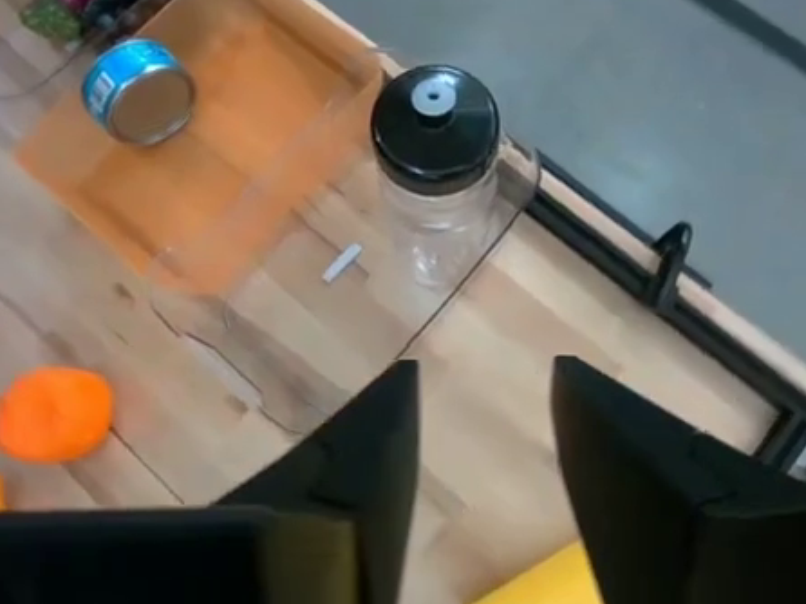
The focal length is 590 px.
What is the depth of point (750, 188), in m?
1.452
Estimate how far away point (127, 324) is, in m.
0.489
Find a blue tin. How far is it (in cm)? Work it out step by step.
Position in the image: (136, 87)
Opposite edges: (105, 127), (175, 57)
Size in pixels = √((175 − 105)² + (127 − 57)²) = 99 px
True size ≈ 8.0 cm
Depth = focal length × true size / size in pixels = 590 × 8.0 / 99 = 47.7 cm
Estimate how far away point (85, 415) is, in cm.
42.9
